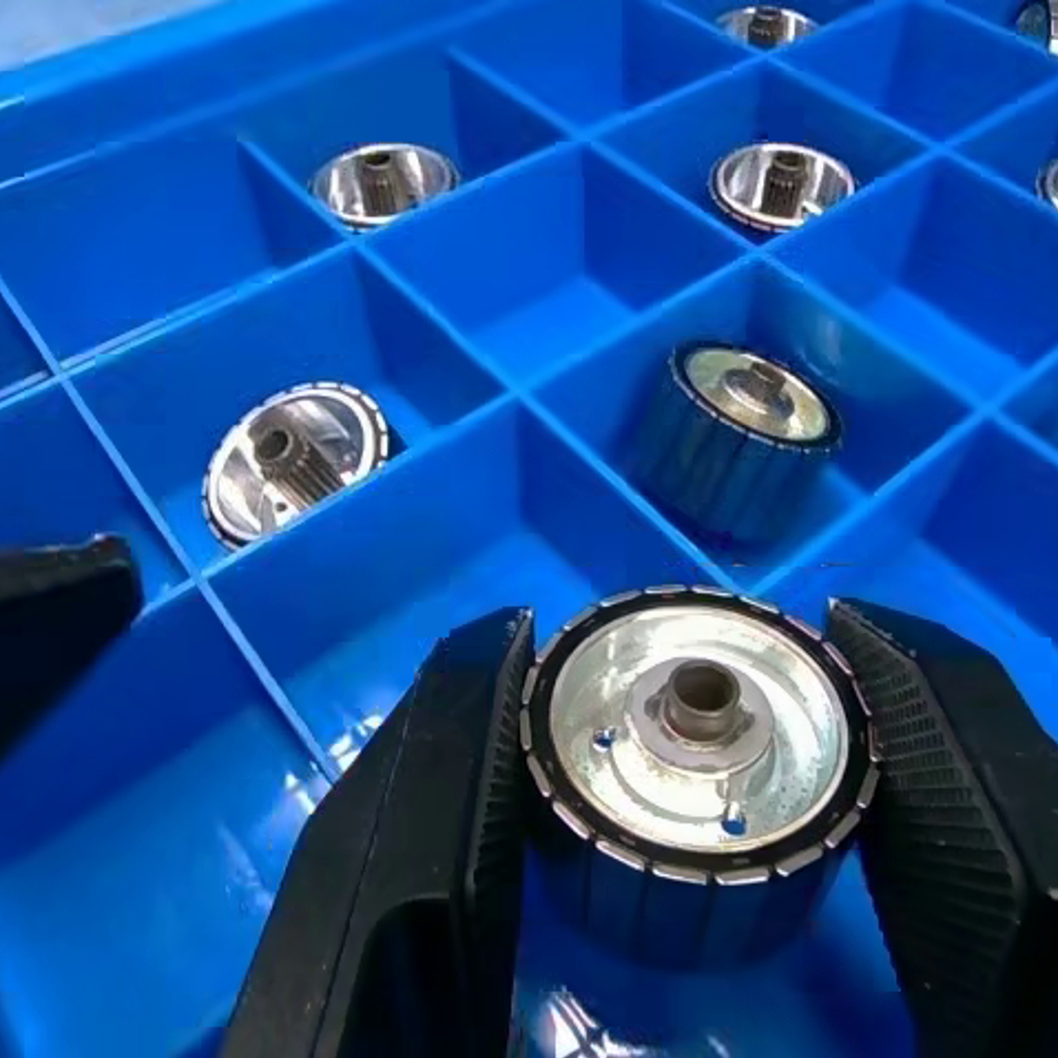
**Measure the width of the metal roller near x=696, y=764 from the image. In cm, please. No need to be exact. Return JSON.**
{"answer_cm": 3}

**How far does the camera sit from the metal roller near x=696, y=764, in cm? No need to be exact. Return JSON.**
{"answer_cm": 8}

